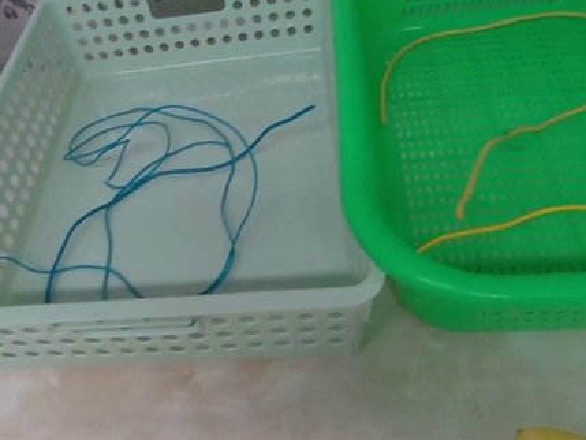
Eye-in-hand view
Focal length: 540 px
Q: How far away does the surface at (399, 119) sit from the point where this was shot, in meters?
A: About 0.434 m
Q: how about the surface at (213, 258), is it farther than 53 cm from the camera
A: No
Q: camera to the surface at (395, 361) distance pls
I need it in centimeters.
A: About 30.8 cm
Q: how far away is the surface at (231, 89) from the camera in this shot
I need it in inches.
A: About 18.9 in
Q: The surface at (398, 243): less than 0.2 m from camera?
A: No
